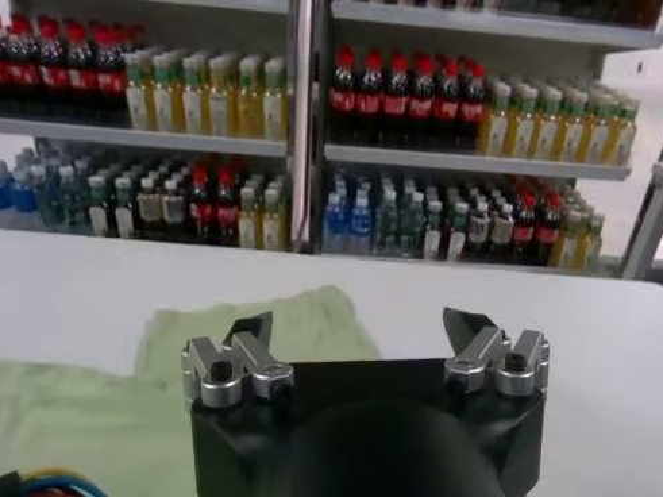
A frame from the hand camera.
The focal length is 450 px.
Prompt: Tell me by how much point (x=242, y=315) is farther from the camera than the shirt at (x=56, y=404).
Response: 0.09 m

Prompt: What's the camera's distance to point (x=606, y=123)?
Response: 1.17 m

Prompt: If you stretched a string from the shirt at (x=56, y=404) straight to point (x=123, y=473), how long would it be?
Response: 0.08 m

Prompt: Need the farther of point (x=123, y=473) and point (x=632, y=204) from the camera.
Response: point (x=632, y=204)

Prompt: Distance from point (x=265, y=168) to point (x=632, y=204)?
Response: 1.24 m

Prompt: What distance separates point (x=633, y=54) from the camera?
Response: 1.26 m

